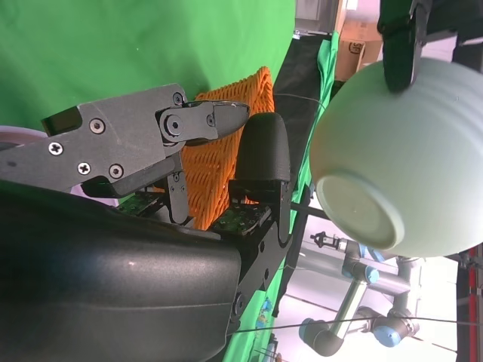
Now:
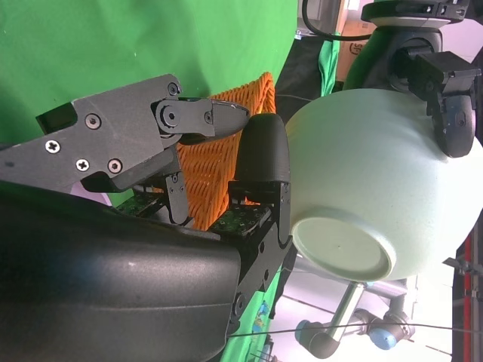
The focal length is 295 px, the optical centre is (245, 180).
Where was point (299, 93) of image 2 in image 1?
[298, 91]
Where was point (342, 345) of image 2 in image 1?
[346, 343]
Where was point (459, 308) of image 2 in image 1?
[464, 307]
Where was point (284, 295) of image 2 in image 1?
[287, 294]
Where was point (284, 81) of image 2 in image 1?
[282, 80]
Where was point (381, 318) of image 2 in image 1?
[385, 316]
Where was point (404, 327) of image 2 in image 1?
[408, 324]
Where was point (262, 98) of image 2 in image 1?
[259, 91]
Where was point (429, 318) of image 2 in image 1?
[433, 315]
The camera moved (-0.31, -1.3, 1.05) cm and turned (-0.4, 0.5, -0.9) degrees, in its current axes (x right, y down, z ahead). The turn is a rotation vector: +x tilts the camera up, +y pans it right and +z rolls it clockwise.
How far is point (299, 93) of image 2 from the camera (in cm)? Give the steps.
Same point in image 1: (298, 91)
Lens distortion: small
Without the rotation = (298, 91) rotated by (0.4, -0.5, 0.9) degrees = (297, 90)
Shift in y = 90 - 93 = -3 px, too small to triangulate
Depth ≈ 104.4 cm
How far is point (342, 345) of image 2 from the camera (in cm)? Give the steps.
Same point in image 1: (346, 343)
Lens distortion: small
Without the rotation = (346, 343) rotated by (0.4, -0.5, 0.9) degrees = (340, 341)
Shift in y = 341 - 345 = -4 px, too small to triangulate
Depth ≈ 150.9 cm
